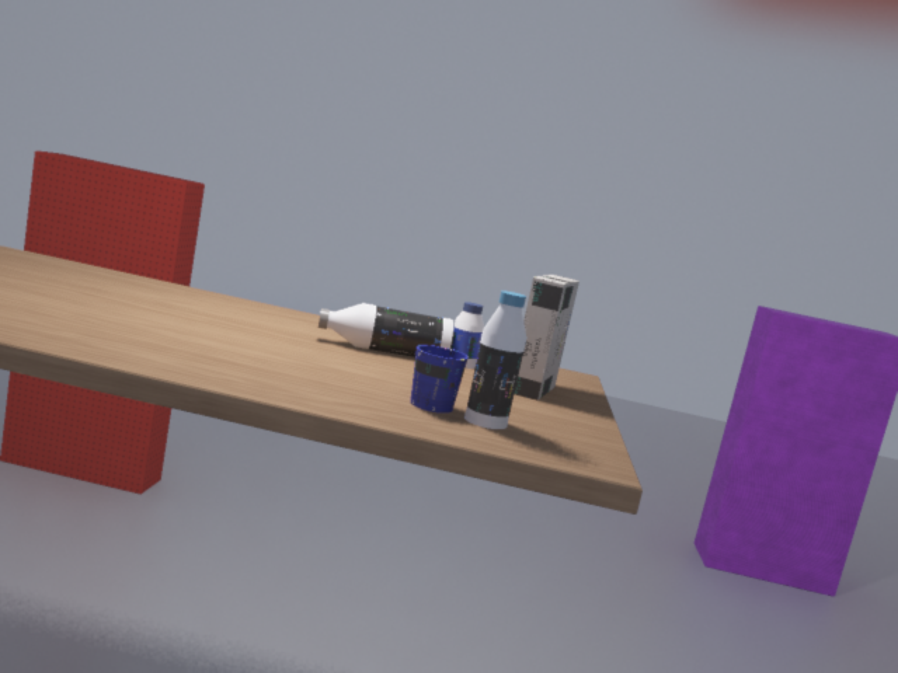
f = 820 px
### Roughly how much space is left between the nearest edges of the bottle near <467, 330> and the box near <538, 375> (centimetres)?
8 cm.

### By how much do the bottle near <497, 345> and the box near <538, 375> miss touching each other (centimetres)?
15 cm.

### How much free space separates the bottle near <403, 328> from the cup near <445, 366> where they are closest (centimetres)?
21 cm.

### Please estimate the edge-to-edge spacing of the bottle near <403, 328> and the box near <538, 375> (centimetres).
11 cm.

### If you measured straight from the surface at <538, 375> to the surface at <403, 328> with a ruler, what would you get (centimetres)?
22 cm.

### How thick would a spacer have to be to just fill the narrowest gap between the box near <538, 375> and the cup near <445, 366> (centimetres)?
15 cm.

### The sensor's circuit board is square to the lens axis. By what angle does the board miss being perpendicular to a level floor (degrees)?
10 deg.

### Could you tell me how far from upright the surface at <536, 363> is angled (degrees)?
1 deg.

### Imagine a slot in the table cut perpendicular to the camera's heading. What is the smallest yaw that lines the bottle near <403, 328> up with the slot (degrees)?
7 deg.

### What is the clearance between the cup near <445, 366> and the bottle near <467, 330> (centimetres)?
23 cm.

